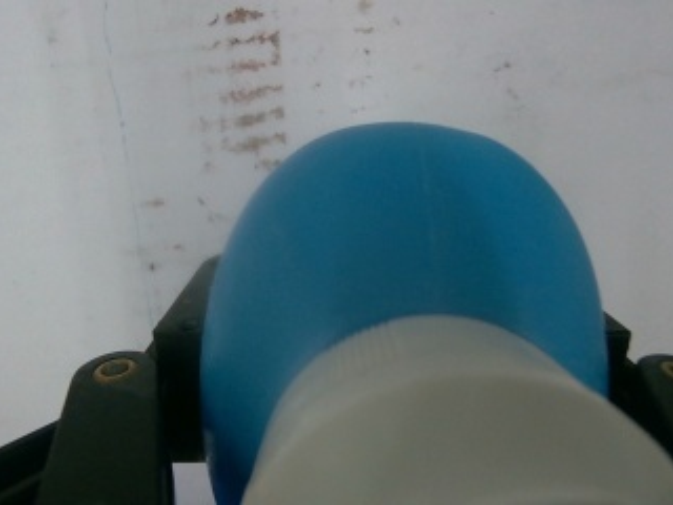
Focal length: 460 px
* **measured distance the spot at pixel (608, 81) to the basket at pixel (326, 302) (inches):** Can't see any basket.
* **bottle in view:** YES.
